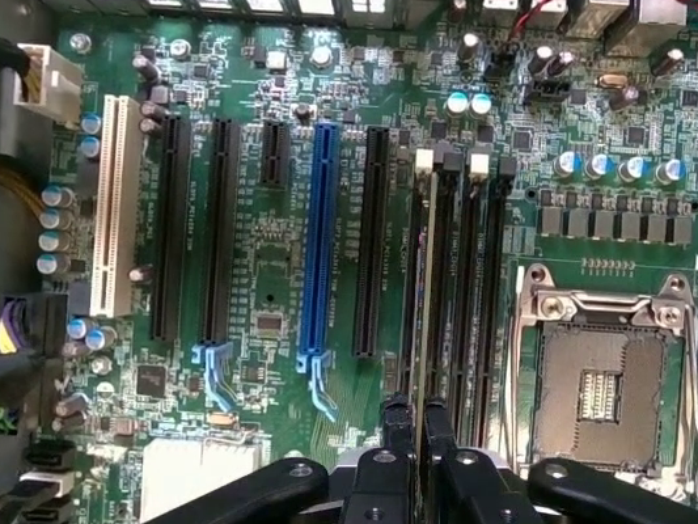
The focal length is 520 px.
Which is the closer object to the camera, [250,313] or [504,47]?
[504,47]

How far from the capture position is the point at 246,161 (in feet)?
0.700

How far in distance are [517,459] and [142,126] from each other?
0.198 m

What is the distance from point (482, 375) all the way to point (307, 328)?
72 millimetres

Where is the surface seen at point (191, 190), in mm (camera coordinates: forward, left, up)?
(215, 64, 29)

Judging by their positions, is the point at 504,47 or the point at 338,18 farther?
the point at 338,18

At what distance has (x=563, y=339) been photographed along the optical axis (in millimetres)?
201

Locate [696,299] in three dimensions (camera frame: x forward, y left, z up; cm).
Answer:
(20.0, -14.0, -1.5)

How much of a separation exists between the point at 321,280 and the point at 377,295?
0.023m

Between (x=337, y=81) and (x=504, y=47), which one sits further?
(x=337, y=81)

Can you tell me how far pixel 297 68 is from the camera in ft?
0.698

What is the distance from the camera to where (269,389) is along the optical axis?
21.1 centimetres

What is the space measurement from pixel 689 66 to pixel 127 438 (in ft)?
0.905

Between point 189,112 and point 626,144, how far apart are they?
0.586 feet

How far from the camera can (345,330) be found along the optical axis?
21.0 centimetres

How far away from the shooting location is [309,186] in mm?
212

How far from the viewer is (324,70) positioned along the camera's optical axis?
0.696ft

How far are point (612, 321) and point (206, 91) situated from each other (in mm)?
190

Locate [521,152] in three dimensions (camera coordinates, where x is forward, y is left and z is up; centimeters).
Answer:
(20.6, -7.0, 4.4)

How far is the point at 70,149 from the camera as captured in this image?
0.218 m

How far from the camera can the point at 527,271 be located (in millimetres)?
204
